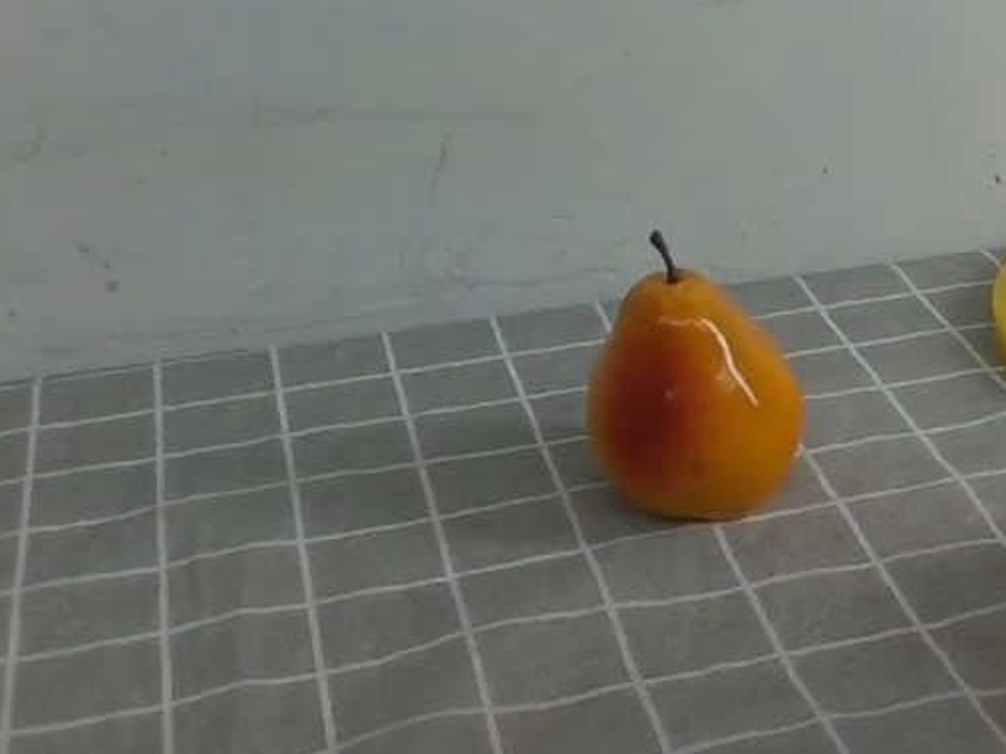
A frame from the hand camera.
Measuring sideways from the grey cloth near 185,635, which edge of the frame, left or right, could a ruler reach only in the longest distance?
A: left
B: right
B
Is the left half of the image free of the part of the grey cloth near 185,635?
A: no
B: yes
A
